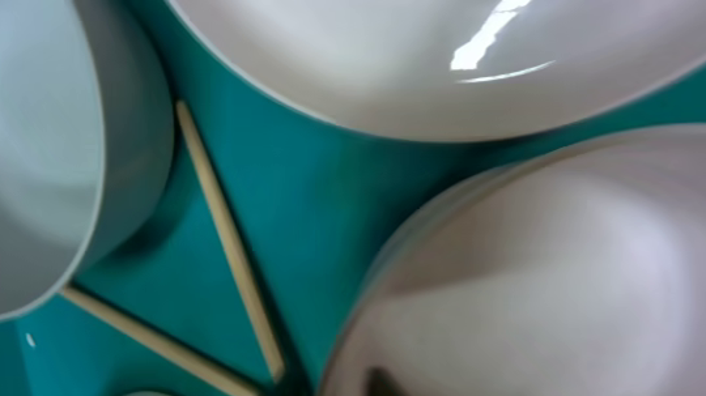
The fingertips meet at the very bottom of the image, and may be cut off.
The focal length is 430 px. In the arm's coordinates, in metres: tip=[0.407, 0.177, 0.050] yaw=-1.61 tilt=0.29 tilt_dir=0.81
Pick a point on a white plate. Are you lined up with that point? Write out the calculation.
White plate: pixel (404, 69)
Going straight down, the gripper lands at: (365, 303)
Error right in the picture ~ 0.009 m
Error up in the picture ~ 0.073 m
Picture right, in the arm's axes = (cos(yaw), sin(yaw)) = (cos(-1.61), sin(-1.61)) = (-0.039, -0.999)
Picture up, in the arm's axes = (-sin(yaw), cos(yaw)) = (0.999, -0.039)
Move = error right * picture right + error up * picture up = 0.009 * (-0.039, -0.999) + 0.073 * (0.999, -0.039) = (0.073, -0.012) m
Target = tip + move = (0.407, 0.177) + (0.073, -0.012) = (0.480, 0.165) m
Distance to move = sqrt(0.073**2 + (-0.012)**2) = 0.074 m
Lined up (within 0.02 m)? 0.074 >= 0.02, so no
